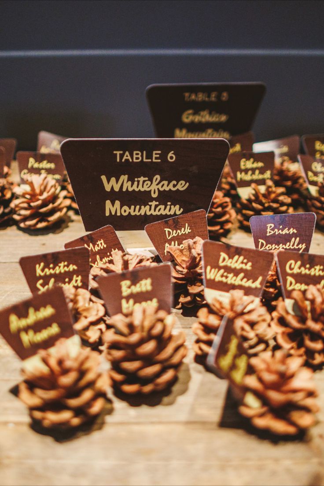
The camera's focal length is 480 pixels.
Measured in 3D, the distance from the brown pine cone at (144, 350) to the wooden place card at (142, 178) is 8 inches.
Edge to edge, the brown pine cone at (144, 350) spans 3 inches.
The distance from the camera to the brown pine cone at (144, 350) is 14 inches.
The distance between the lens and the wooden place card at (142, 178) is 19 inches.
